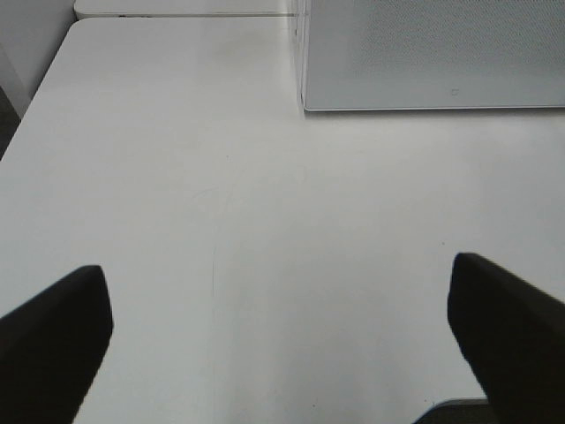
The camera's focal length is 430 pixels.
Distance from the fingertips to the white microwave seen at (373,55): 41.2 centimetres.
